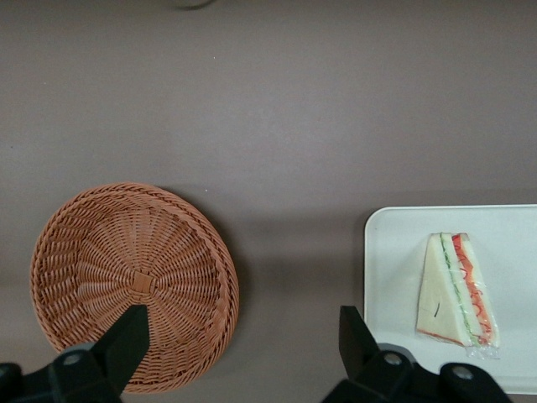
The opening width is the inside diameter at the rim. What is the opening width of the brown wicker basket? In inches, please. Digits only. 10
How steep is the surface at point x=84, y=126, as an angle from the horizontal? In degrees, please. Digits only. 0
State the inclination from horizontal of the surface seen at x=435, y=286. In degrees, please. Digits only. 85
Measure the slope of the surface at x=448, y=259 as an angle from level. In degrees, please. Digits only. 51
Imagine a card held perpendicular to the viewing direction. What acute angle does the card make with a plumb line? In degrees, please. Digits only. 83
